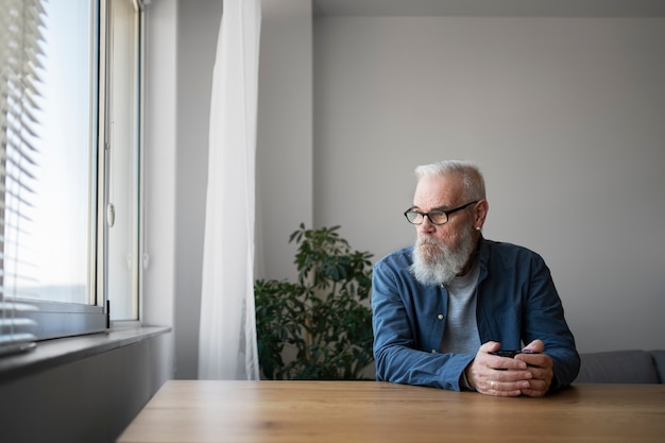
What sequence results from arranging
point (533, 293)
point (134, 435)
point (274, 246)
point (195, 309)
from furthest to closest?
1. point (274, 246)
2. point (195, 309)
3. point (533, 293)
4. point (134, 435)

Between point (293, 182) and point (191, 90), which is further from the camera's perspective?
point (293, 182)

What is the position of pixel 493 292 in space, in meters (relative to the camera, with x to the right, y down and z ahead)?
(0.50, 0.22, 2.35)

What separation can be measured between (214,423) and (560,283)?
13.1ft

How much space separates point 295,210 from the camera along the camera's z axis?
4.64 metres

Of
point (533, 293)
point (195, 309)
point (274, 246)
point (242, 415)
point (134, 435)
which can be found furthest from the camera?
point (274, 246)

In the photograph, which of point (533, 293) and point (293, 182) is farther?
point (293, 182)

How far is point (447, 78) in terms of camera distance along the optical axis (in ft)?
16.4

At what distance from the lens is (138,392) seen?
2537mm

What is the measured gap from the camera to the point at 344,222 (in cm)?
489

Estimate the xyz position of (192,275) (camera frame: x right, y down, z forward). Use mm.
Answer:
(-695, 270, 3740)

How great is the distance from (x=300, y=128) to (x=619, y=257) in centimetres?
228

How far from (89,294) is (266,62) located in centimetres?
250

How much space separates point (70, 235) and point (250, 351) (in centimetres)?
108

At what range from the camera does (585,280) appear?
16.2ft

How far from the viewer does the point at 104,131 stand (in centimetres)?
264

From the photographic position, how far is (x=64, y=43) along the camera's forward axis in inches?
85.0

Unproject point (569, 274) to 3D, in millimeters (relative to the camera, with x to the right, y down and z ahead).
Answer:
(1562, 349, 4945)

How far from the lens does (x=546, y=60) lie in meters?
5.04

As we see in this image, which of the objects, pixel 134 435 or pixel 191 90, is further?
pixel 191 90

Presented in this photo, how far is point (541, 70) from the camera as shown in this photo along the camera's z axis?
5035 mm

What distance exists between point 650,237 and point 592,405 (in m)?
3.76

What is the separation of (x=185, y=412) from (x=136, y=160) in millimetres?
2226
